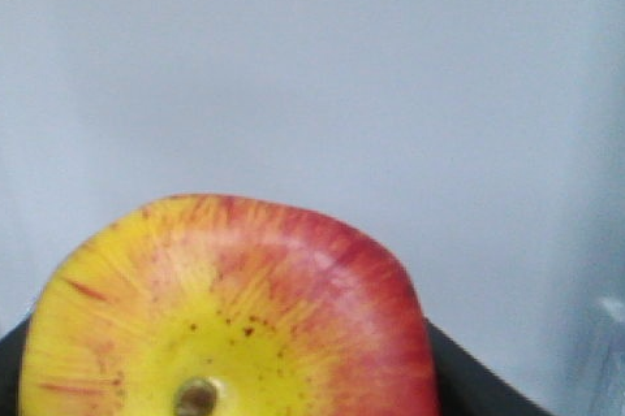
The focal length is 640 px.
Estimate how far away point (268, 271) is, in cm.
9.0
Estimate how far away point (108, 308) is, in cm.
8.9
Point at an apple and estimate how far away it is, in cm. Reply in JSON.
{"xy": [227, 375], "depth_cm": 8.8}
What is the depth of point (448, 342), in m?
0.10
